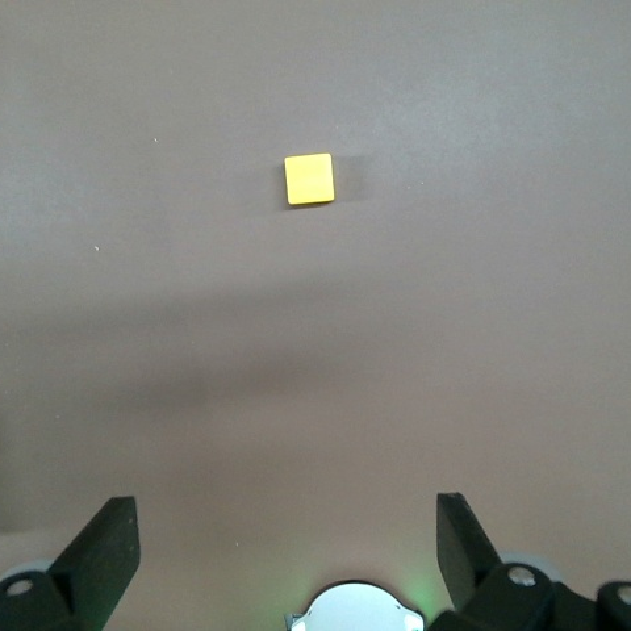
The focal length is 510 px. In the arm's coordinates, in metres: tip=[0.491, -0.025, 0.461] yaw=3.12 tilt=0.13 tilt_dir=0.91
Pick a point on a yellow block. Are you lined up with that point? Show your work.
Yellow block: pixel (308, 171)
Going straight down, the gripper lands at: (338, 283)
Gap right in the picture ≈ -0.032 m
Gap up in the picture ≈ 0.129 m
Picture right, in the arm's axes = (cos(yaw), sin(yaw)) = (cos(3.12), sin(3.12)) = (-1.000, 0.022)
Picture up, in the arm's axes = (-sin(yaw), cos(yaw)) = (-0.022, -1.000)
Move = gap right × picture right + gap up × picture up = -0.032 × (-1.000, 0.022) + 0.129 × (-0.022, -1.000) = (0.029, -0.130) m
Target = tip + move = (0.491, -0.025) + (0.029, -0.130) = (0.520, -0.155) m
Length of the move = √(0.029² + (-0.130)²) = 0.133 m
Lined up (within 0.02 m)? 0.133 ≥ 0.02, so no
